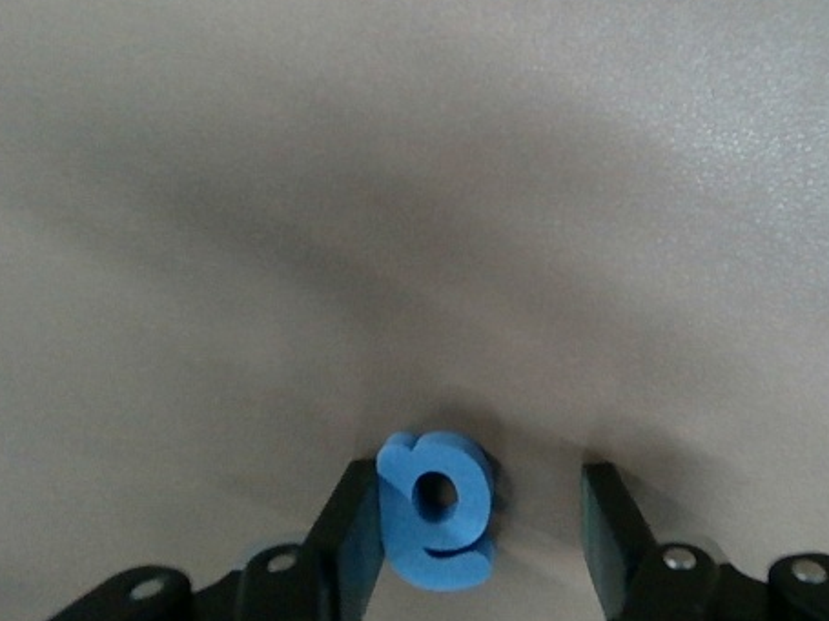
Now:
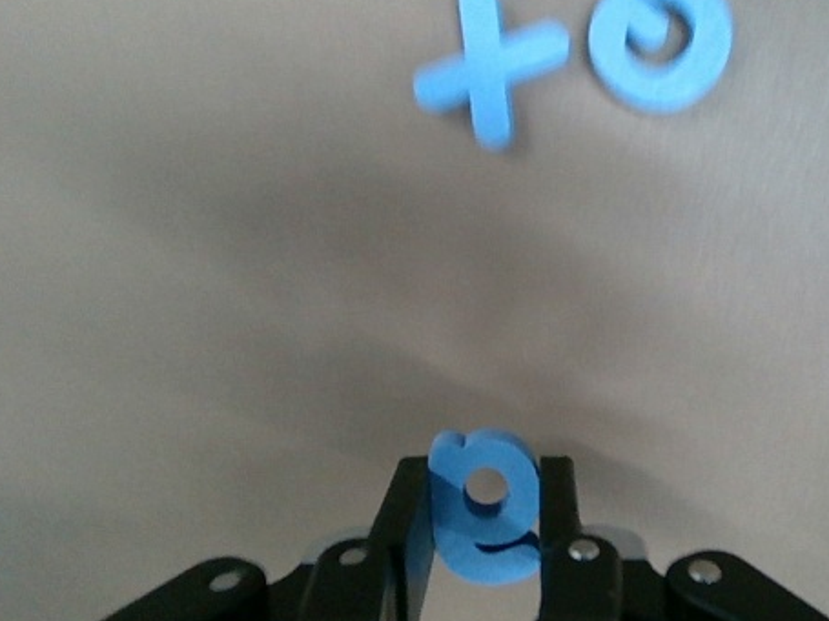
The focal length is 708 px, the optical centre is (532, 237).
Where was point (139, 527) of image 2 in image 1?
[75, 422]
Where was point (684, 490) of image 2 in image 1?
[742, 397]
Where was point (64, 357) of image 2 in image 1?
out of view
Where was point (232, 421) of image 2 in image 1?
[194, 294]
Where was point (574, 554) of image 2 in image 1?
on the gripper
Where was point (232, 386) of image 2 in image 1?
[195, 251]
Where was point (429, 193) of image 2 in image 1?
[449, 15]
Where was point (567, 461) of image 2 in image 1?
on the gripper
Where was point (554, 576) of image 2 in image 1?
on the gripper
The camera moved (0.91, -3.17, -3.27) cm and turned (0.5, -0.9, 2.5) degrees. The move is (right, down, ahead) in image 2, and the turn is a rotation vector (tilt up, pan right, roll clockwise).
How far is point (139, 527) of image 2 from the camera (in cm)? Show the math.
Same point in image 1: (75, 422)
Lens distortion: small
Without the rotation = (75, 422) rotated by (-0.5, 0.9, -2.5) degrees = (98, 446)
Parallax in y = 446 − 527 = -81 px
Pixels from centre = 446 − 237 = 209 px
Depth = (focal length × move down − pixels from centre × move ahead) / parallax = (708 × (-3.17) − 209 × (-3.27)) / (-81) = (-2244.36 − (-683.43)) / (-81) = -1560.93 / (-81) = 19.3 cm
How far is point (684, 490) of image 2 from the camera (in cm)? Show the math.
Same point in image 1: (742, 397)
Lens distortion: small
Without the rotation = (742, 397) rotated by (-0.5, 0.9, -2.5) degrees = (762, 395)
Parallax in y = 395 − 490 = -95 px
Pixels from centre = 395 − 237 = 158 px
Depth = (focal length × move down − pixels from centre × move ahead) / parallax = (708 × (-3.17) − 158 × (-3.27)) / (-95) = (-2244.36 − (-516.66)) / (-95) = -1727.7 / (-95) = 18.2 cm
